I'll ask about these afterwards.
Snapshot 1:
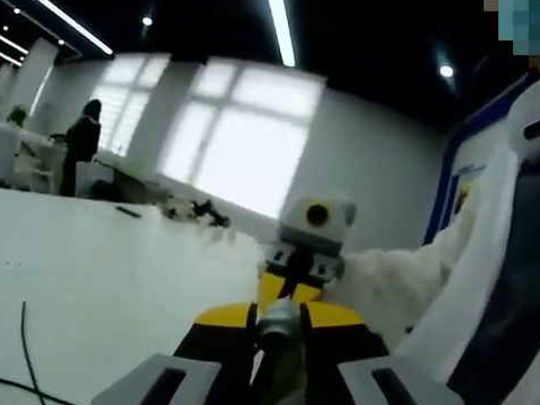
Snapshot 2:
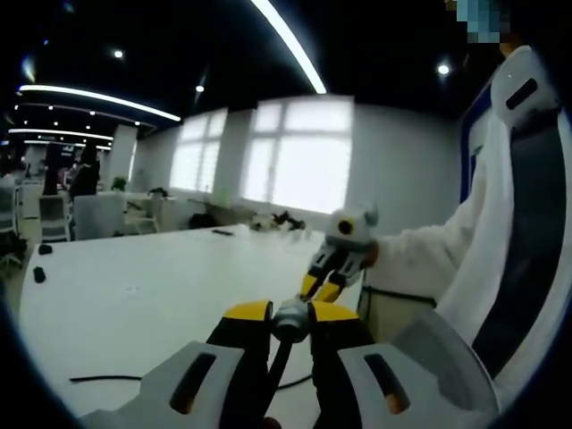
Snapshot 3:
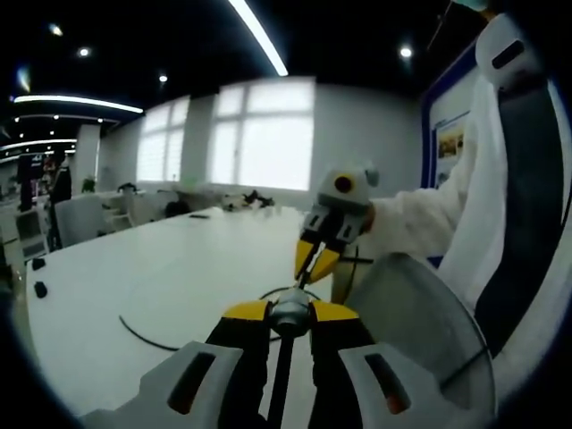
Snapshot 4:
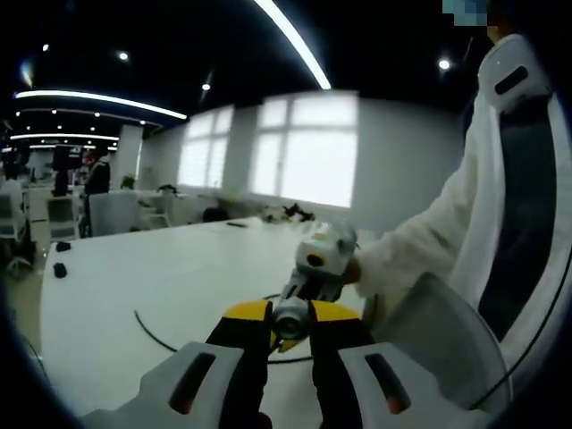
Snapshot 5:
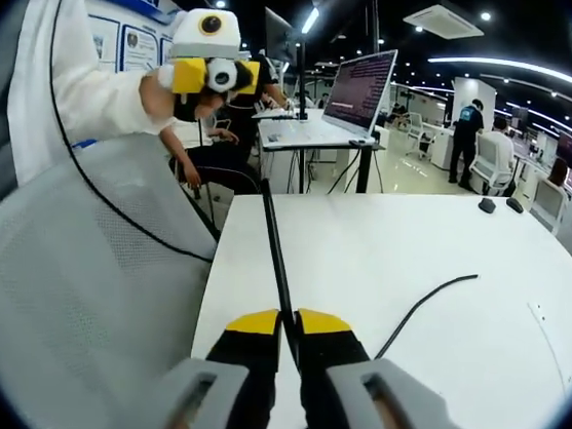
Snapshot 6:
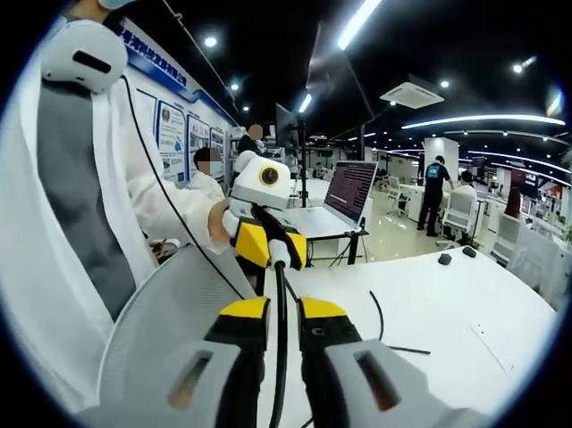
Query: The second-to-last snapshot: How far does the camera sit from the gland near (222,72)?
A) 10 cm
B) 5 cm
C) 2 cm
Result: A
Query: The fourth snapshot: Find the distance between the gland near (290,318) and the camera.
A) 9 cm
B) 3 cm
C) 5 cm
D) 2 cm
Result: A
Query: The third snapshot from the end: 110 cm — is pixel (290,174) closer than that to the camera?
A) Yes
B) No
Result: B
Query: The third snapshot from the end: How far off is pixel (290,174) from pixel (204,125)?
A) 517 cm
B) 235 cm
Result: B
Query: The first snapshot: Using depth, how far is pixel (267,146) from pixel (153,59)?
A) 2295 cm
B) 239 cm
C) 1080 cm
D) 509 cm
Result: B
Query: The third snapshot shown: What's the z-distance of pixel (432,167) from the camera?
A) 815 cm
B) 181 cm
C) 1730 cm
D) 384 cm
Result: B
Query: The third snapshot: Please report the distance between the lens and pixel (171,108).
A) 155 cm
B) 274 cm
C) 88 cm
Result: B
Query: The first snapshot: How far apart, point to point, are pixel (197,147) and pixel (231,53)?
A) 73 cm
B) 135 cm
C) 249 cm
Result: B
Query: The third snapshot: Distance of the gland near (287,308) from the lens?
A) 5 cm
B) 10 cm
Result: B
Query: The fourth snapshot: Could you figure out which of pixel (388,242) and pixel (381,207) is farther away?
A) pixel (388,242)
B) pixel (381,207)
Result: B
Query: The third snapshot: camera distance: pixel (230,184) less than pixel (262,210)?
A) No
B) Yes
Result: A
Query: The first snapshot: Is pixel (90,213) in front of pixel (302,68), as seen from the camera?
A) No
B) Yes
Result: B
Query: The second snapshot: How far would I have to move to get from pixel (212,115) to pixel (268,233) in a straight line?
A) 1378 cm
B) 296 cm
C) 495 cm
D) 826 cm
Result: B
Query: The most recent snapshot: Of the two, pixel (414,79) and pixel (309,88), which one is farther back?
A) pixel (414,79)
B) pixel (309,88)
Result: A
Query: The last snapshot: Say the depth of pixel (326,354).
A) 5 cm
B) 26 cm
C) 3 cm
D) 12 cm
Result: A
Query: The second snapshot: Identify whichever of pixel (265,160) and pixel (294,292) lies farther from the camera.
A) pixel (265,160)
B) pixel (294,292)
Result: A
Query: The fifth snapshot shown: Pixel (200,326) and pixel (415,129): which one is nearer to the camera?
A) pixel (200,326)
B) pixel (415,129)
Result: A
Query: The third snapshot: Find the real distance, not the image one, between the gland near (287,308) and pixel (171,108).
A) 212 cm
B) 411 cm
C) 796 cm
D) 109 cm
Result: B
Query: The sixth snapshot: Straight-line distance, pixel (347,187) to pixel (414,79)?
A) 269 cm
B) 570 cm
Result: A
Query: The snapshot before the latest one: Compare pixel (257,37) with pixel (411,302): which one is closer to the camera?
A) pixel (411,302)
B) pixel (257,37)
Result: A
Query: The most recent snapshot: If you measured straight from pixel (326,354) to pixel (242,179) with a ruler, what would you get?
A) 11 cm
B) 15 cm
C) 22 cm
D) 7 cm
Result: C
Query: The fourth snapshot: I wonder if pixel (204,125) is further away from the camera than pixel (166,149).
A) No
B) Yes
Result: A
